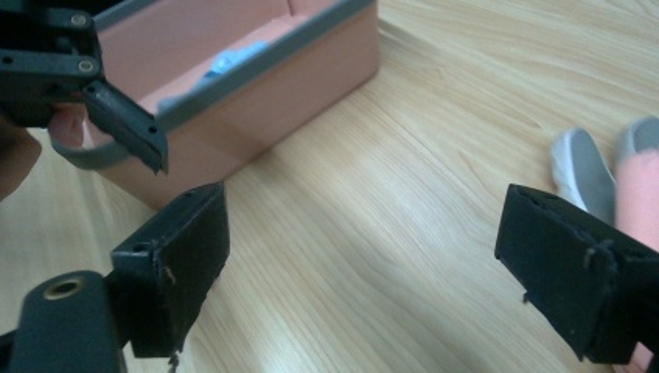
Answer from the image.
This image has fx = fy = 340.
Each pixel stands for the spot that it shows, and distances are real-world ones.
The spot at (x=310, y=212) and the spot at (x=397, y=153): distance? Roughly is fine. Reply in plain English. The distance of the spot at (x=310, y=212) from the spot at (x=397, y=153) is about 8cm.
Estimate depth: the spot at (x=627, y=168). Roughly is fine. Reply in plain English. The spot at (x=627, y=168) appears at a camera distance of 16cm.
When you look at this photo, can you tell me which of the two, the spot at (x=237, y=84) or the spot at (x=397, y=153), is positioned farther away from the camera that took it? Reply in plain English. Of the spot at (x=237, y=84) and the spot at (x=397, y=153), the more remote from the camera is the spot at (x=397, y=153).
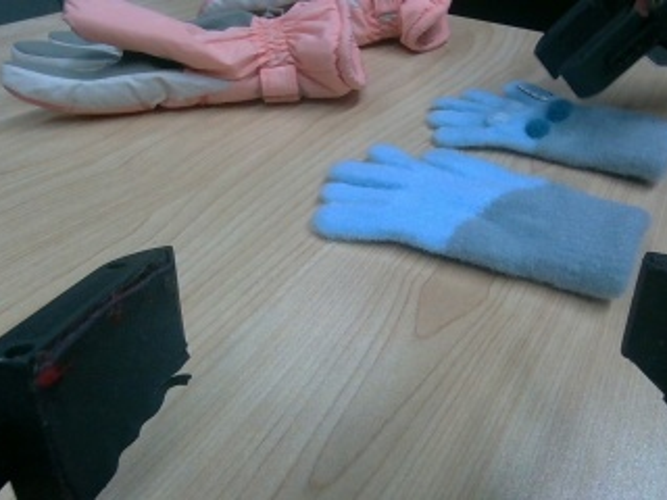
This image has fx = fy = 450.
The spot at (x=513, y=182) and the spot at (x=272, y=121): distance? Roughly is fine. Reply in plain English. The distance of the spot at (x=513, y=182) from the spot at (x=272, y=121) is about 15cm.
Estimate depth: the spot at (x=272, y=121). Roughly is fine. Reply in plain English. The spot at (x=272, y=121) appears at a camera distance of 27cm.
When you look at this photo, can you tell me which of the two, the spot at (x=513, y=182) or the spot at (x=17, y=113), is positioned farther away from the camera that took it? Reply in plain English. Of the spot at (x=513, y=182) and the spot at (x=17, y=113), the more remote from the camera is the spot at (x=17, y=113).
